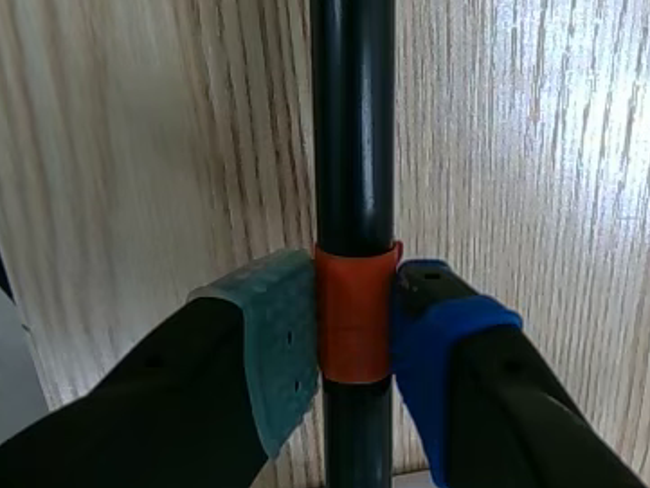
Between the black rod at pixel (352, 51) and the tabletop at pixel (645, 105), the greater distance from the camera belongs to the tabletop.
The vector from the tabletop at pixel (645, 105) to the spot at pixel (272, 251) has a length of 7.5 cm.
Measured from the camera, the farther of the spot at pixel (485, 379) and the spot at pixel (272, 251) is the spot at pixel (272, 251).
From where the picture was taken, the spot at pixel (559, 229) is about 13.8 cm away.
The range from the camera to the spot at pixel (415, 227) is 13.4 cm.
